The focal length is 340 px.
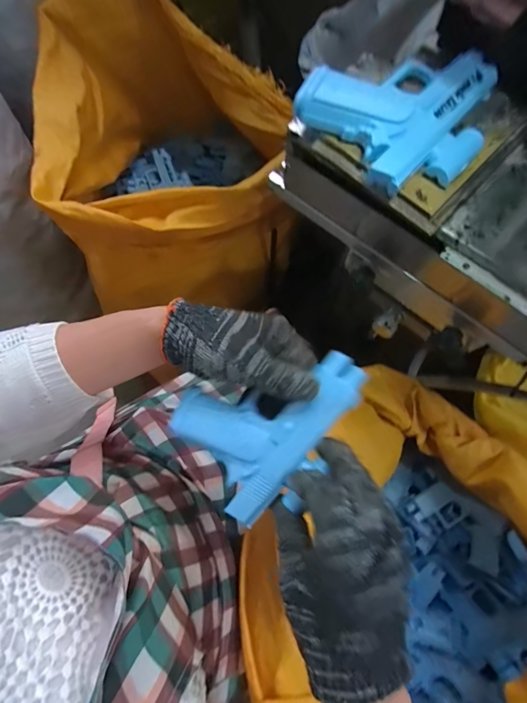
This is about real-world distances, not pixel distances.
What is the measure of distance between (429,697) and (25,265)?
105.0 centimetres

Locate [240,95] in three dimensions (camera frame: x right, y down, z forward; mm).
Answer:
(-43, -471, 628)

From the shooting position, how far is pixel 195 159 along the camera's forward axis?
0.816m

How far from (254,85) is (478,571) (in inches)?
34.24

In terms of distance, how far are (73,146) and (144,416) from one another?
1.402ft

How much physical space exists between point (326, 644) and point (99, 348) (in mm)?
247

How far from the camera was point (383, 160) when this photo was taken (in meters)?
0.233

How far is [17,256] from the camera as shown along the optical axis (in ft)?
2.364

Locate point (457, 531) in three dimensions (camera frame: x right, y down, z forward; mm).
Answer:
(318, 296, 561)

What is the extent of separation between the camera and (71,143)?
0.521 metres

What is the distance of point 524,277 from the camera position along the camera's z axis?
0.805ft

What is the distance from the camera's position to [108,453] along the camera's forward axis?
0.418 m

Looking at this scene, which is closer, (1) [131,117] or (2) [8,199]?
(2) [8,199]

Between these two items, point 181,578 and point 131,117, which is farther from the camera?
point 131,117

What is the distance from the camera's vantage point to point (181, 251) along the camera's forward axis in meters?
0.560

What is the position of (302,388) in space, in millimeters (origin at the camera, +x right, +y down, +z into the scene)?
(28, 26, 241)

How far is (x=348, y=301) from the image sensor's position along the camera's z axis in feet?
2.620

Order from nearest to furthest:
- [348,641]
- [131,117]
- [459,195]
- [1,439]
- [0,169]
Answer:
[348,641]
[459,195]
[1,439]
[0,169]
[131,117]

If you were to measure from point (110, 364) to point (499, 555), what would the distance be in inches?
25.24

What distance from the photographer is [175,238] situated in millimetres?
500

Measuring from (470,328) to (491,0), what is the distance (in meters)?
0.233

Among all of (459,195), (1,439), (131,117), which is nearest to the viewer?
(459,195)

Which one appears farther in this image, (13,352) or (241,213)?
(241,213)
